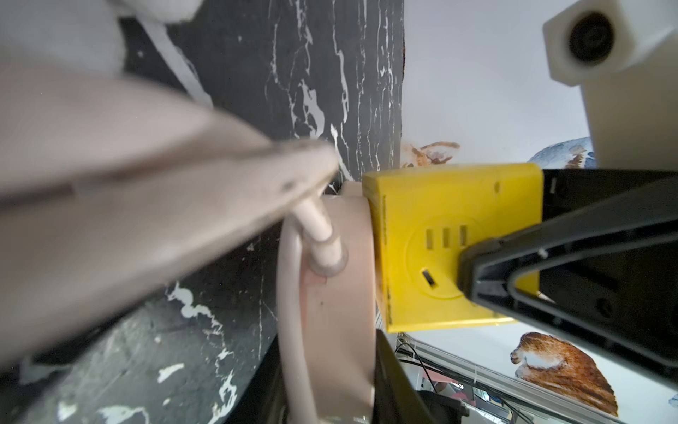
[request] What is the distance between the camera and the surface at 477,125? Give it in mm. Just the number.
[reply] 414
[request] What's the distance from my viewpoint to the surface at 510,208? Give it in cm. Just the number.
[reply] 9.0
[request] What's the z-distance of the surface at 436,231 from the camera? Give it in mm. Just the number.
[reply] 91
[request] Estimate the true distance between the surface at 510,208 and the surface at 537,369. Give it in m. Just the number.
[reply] 0.668
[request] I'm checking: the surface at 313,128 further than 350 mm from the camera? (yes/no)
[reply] no
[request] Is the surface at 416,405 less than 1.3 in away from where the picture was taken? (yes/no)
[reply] no
